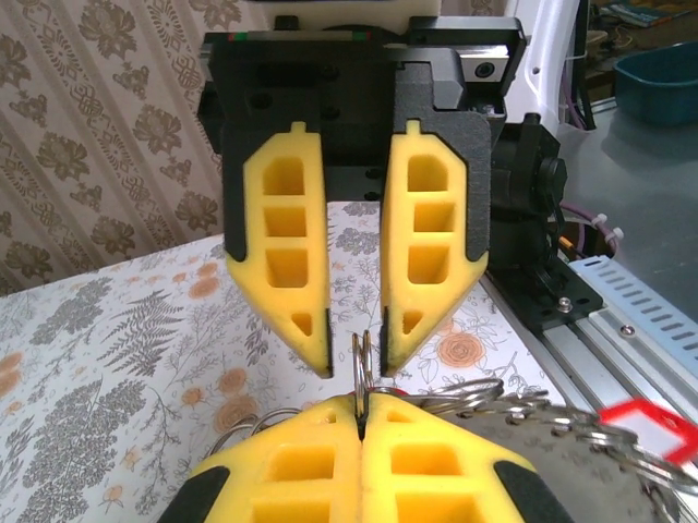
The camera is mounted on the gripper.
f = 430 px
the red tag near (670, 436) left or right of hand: right
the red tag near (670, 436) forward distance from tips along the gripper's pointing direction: 5.1 in
